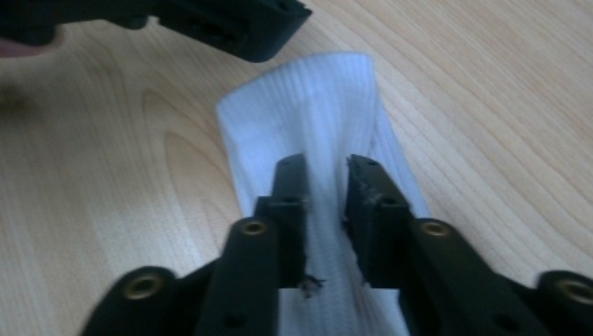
Question: How much distance separates the camera from the sock @ x=315, y=90, in cm?
Answer: 11.0 cm.

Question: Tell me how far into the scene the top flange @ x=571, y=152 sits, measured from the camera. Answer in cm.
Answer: I can't find the top flange in this picture.

Question: depth from camera for the spot at pixel x=344, y=149
Answer in cm.
Answer: I'd estimate 10.3 cm.

Question: Depth to the spot at pixel x=224, y=126, please. Answer in cm.
Answer: That's 12.5 cm.

